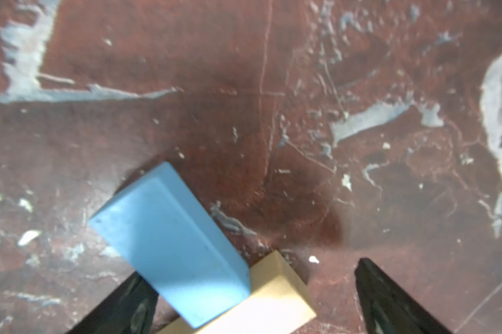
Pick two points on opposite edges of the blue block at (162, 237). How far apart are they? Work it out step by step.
Physical span ≈ 6.0 cm
Edge pixels: (125, 188), (221, 313)
Span in the image = √((221 - 125)² + (313 - 188)²) = 158 px
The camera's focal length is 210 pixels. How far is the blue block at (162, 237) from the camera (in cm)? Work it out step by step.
Distance from the camera = focal length · physical span / span in the image = 210 · 6.0 / 158 = 8.0 cm
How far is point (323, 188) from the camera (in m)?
0.10
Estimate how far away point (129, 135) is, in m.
0.08
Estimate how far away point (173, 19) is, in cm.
7.1
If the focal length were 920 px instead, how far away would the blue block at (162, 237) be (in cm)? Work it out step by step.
Distance from the camera = focal length · physical span / span in the image = 920 · 6.0 / 158 = 34.9 cm
